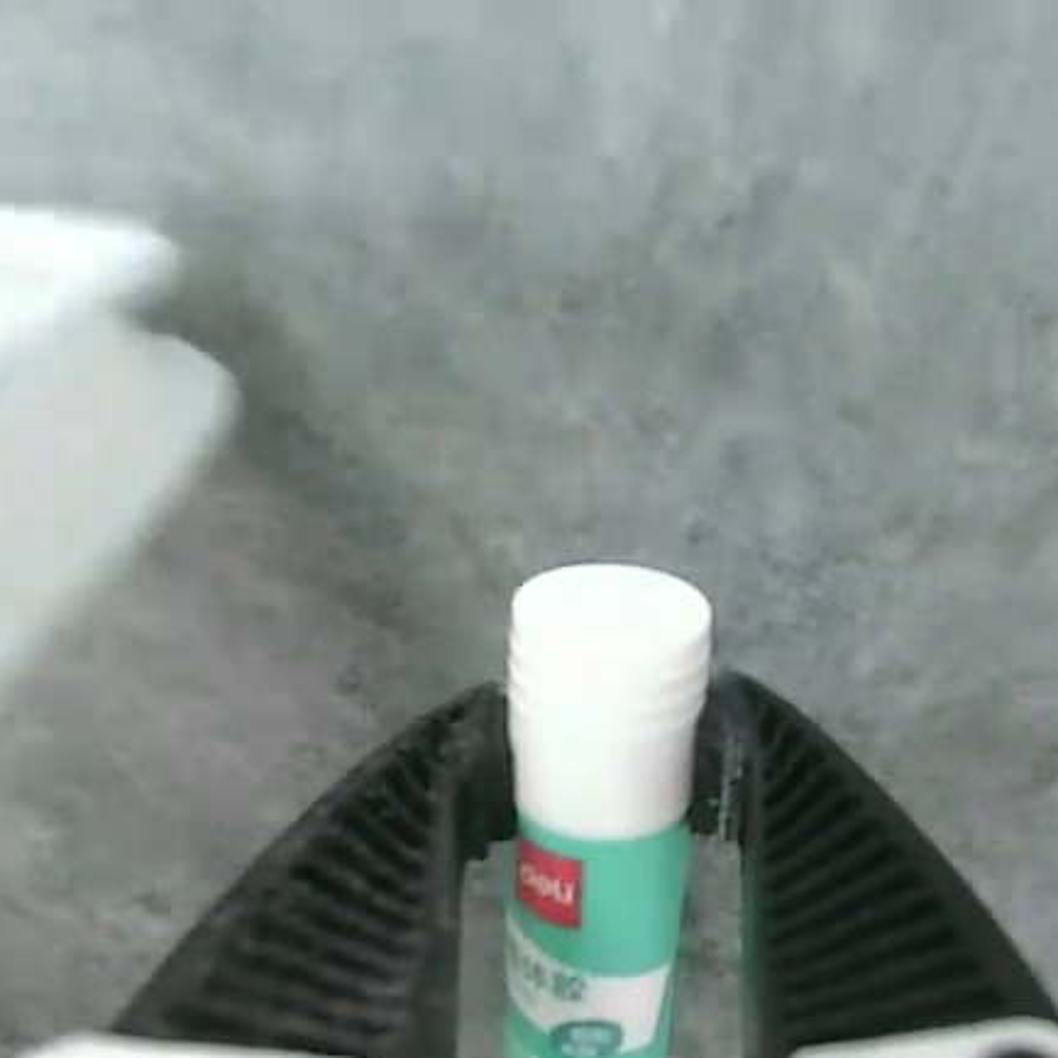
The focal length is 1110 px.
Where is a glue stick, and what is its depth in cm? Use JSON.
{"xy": [607, 641], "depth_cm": 11.5}
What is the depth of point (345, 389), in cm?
12.7
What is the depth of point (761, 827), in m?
0.109
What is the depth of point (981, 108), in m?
0.113
